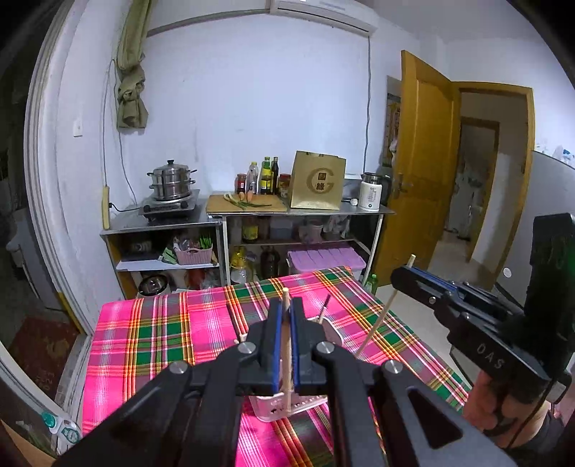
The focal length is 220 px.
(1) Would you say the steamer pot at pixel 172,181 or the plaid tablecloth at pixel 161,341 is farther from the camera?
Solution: My answer is the steamer pot.
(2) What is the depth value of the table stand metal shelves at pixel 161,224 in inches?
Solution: Its depth is about 40 inches.
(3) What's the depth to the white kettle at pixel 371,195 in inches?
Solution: Depth: 50 inches.
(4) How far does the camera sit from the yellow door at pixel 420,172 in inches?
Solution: That's 54 inches.
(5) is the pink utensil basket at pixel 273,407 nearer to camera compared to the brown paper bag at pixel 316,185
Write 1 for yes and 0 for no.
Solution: 1
